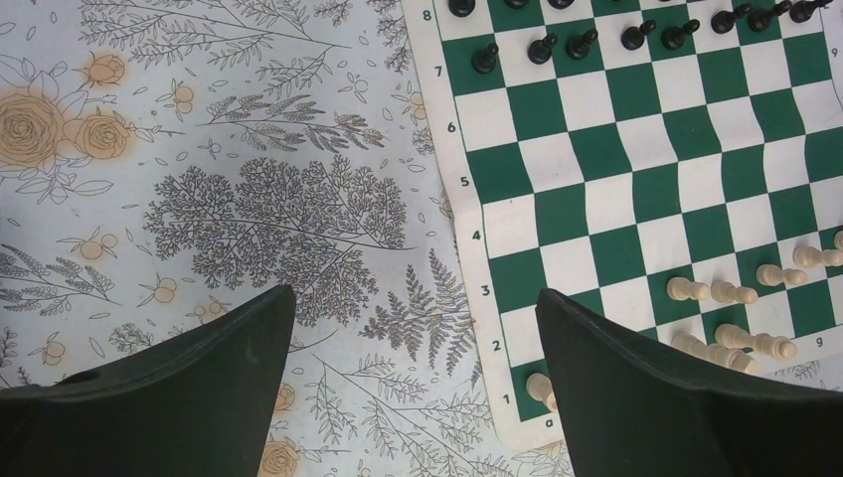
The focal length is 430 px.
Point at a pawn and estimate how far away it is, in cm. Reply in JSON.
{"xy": [578, 47], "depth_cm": 28.5}
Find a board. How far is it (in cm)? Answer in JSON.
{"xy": [642, 164], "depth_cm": 29.8}
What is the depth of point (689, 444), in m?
0.068
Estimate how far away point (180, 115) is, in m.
0.255
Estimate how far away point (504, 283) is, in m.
0.284
